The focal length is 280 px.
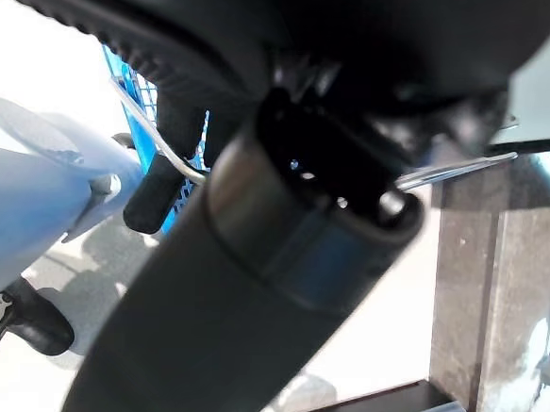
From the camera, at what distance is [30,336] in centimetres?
42.3

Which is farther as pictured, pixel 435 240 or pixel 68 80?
pixel 435 240

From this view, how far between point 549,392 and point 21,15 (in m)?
1.129

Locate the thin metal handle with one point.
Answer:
(173, 156)

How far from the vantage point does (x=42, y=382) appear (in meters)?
0.443

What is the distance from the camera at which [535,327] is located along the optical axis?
0.529 meters

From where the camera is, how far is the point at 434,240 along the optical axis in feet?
2.013

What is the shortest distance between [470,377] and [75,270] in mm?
767

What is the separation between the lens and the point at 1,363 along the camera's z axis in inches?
16.84

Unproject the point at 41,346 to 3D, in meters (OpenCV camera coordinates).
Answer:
(-0.365, 0.220, 0.433)

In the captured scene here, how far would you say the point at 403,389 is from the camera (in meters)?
0.622

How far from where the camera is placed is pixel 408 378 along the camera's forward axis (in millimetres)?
634

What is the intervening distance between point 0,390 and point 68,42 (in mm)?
544

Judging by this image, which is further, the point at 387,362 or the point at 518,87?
the point at 387,362

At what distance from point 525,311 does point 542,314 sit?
0.054 metres

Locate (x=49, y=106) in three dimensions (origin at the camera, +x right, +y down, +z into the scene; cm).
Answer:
(-32.3, -14.3, 42.1)

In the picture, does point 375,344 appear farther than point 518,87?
Yes

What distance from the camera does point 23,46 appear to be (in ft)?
1.326
